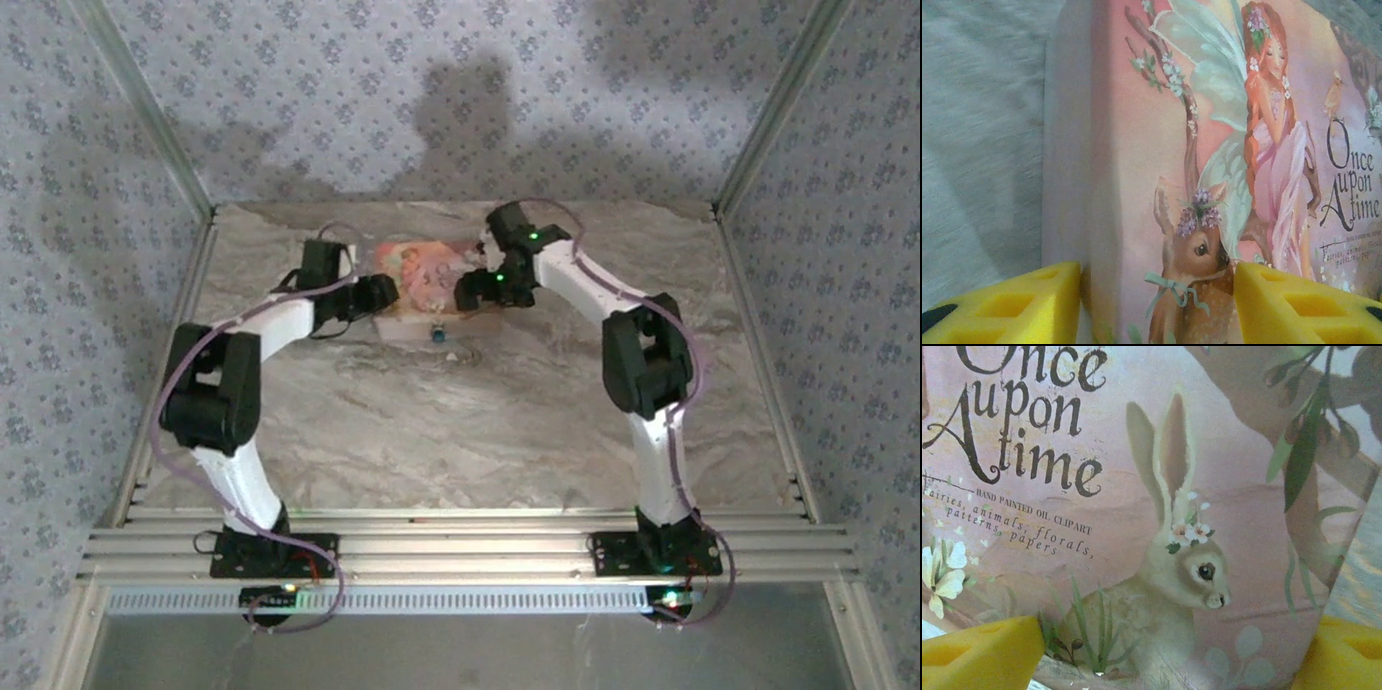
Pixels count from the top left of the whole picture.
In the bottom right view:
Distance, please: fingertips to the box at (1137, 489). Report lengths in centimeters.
4.7 cm
